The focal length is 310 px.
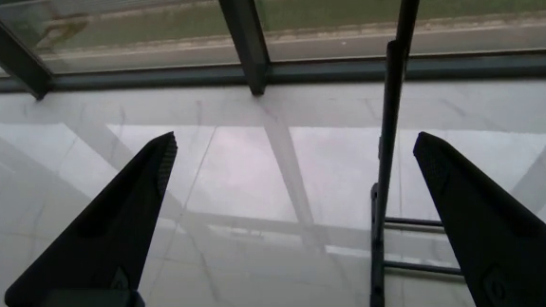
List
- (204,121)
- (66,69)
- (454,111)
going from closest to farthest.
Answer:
(454,111) < (204,121) < (66,69)

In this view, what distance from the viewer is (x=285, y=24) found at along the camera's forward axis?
1.34 metres

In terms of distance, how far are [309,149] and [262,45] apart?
1.754ft

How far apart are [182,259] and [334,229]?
54.9 centimetres

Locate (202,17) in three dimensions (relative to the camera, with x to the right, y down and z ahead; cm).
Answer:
(-31.9, -61.7, 138.8)

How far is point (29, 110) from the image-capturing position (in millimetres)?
1779

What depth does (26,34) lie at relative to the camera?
65.84 inches

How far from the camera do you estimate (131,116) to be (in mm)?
1571

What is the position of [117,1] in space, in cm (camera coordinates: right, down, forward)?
(-71.9, -70.2, 139.7)

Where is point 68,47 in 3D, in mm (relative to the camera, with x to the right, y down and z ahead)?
(-1138, -594, 1685)

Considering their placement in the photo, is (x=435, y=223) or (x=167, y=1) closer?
(x=435, y=223)

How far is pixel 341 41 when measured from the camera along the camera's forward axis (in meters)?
1.37

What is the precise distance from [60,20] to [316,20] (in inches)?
51.53

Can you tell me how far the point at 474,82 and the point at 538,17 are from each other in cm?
29.1

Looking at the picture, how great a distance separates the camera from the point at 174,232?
1.17 m

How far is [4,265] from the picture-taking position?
4.043 ft

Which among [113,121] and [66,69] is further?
[66,69]

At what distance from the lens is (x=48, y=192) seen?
1400 millimetres

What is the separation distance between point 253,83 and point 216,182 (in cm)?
49.2

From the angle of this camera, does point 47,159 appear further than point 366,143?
Yes

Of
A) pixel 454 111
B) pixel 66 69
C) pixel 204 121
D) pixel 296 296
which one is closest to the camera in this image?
pixel 296 296

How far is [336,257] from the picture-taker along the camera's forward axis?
1.01 meters

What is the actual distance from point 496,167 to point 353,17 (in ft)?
2.55
